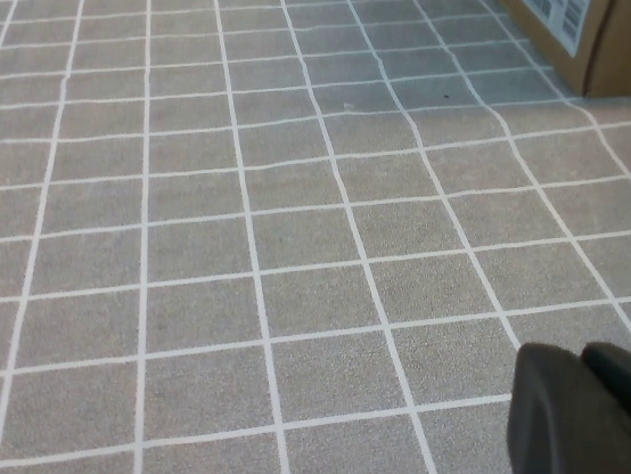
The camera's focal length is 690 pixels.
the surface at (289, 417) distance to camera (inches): 9.7
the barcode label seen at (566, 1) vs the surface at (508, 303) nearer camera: surface at (508, 303)
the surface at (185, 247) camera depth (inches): 12.2
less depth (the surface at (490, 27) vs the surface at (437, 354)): surface at (437, 354)
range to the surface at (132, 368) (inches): 10.3
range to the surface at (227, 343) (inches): 10.6
